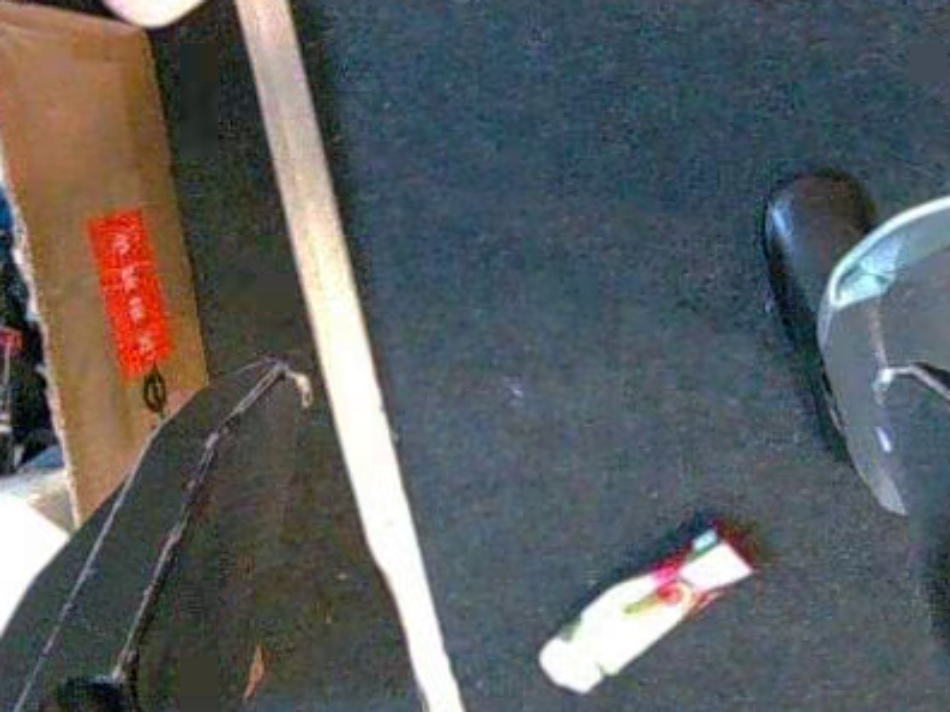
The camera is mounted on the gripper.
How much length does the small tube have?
16.0 centimeters
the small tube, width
4.4 centimeters
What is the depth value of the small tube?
63.1 centimeters
